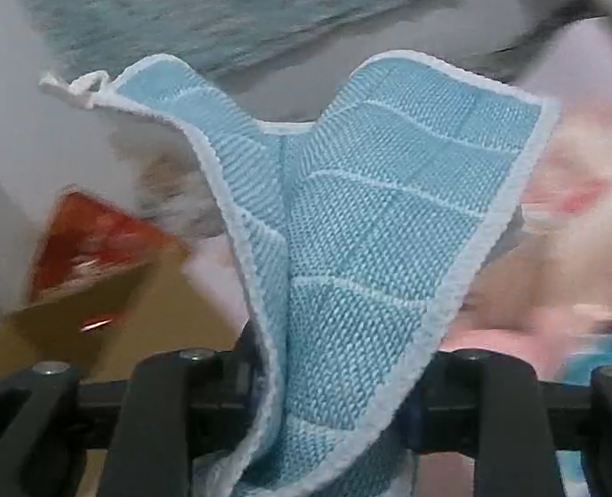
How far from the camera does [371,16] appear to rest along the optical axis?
1.820m

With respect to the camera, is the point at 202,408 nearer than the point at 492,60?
Yes

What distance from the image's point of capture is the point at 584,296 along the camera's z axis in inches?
13.91

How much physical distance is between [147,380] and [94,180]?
214.3 cm

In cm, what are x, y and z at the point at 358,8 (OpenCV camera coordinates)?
(14.9, -68.4, 180.5)

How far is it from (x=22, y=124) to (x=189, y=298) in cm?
170.9

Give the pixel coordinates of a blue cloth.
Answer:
(366,231)

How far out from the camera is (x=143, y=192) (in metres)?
2.152

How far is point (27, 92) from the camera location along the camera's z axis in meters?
2.001

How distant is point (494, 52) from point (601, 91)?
4.646 ft

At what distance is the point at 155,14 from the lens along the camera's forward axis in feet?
6.039

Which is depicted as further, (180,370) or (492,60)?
(492,60)

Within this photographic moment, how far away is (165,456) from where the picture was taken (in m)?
0.074

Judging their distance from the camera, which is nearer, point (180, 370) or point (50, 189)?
point (180, 370)

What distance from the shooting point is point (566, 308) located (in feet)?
1.163

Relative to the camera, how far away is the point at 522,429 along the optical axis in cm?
7.8

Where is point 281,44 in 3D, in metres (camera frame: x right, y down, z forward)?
(-0.074, -0.593, 1.876)

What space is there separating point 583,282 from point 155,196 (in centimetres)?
192.5
